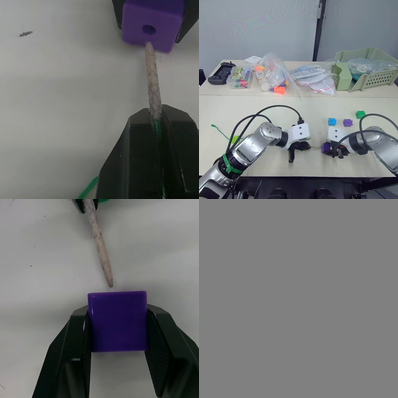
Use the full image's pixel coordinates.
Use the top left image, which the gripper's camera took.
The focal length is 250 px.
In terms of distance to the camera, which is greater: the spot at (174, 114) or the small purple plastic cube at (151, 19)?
The more distant is the small purple plastic cube at (151, 19).
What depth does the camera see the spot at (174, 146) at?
Approximately 6.7 cm.
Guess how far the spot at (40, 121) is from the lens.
Close to 13.6 cm.
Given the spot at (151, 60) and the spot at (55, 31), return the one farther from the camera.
The spot at (55, 31).
